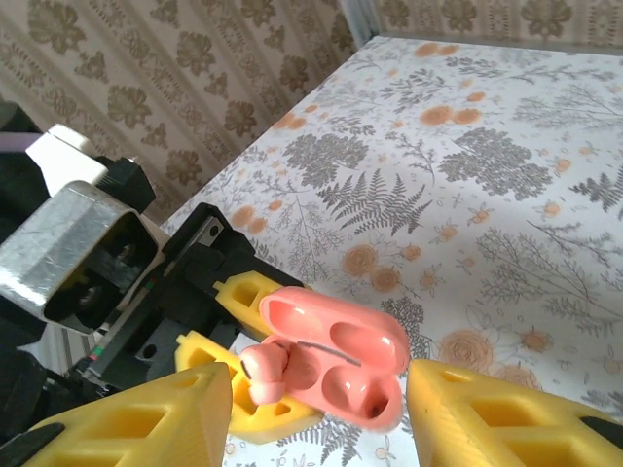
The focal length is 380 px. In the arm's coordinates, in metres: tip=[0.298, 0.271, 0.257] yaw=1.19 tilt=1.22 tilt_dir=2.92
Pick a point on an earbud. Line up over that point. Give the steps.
Earbud: pixel (265, 360)
Where the gripper would land: (379, 431)
Gap right in the image ~ -0.034 m
Gap up in the image ~ 0.023 m
Image right, in the arm's axes = (cos(yaw), sin(yaw)) = (cos(1.19), sin(1.19)) = (0.372, 0.928)
Image up, in the arm's axes = (-sin(yaw), cos(yaw)) = (-0.928, 0.372)
Move = gap right * image right + gap up * image up = -0.034 * (0.372, 0.928) + 0.023 * (-0.928, 0.372) = (-0.034, -0.023) m
New position = tip + move = (0.298, 0.271) + (-0.034, -0.023) = (0.264, 0.248) m
Length of the move = sqrt((-0.034)**2 + (-0.023)**2) = 0.041 m
Lined up already (within 0.02 m)? 0.041 >= 0.02, so no
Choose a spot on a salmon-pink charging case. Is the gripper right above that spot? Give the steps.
Salmon-pink charging case: pixel (347, 347)
Where the gripper would land: (379, 431)
Gap right in the image ~ -0.006 m
Gap up in the image ~ 0.027 m
Image right, in the arm's axes = (cos(yaw), sin(yaw)) = (cos(1.19), sin(1.19)) = (0.372, 0.928)
Image up, in the arm's axes = (-sin(yaw), cos(yaw)) = (-0.928, 0.372)
Move = gap right * image right + gap up * image up = -0.006 * (0.372, 0.928) + 0.027 * (-0.928, 0.372) = (-0.027, 0.004) m
New position = tip + move = (0.298, 0.271) + (-0.027, 0.004) = (0.271, 0.275) m
Length of the move = sqrt((-0.027)**2 + 0.004**2) = 0.027 m
Lined up (within 0.02 m)? 0.027 >= 0.02, so no
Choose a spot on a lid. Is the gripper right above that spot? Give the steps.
Lid: pixel (302, 315)
Where the gripper would land: (379, 431)
Gap right in the image ~ -0.020 m
Gap up in the image ~ 0.038 m
Image right, in the arm's axes = (cos(yaw), sin(yaw)) = (cos(1.19), sin(1.19)) = (0.372, 0.928)
Image up, in the arm's axes = (-sin(yaw), cos(yaw)) = (-0.928, 0.372)
Move = gap right * image right + gap up * image up = -0.020 * (0.372, 0.928) + 0.038 * (-0.928, 0.372) = (-0.043, -0.004) m
New position = tip + move = (0.298, 0.271) + (-0.043, -0.004) = (0.255, 0.267) m
Length of the move = sqrt((-0.043)**2 + (-0.004)**2) = 0.043 m
Lined up (within 0.02 m)? 0.043 >= 0.02, so no
